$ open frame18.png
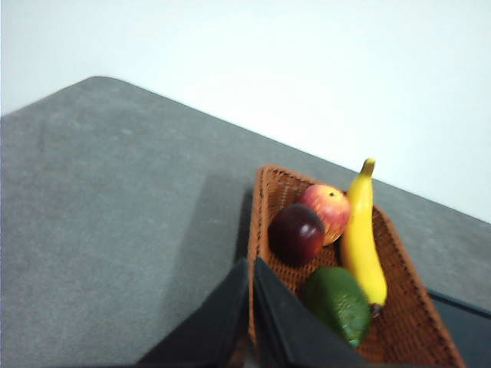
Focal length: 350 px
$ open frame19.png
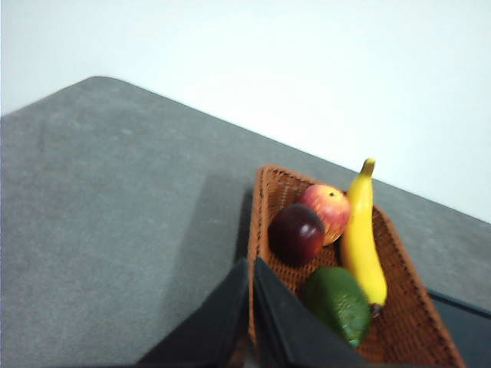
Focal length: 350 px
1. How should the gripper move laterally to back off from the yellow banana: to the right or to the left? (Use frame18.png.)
Left
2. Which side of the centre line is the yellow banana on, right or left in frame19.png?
Right
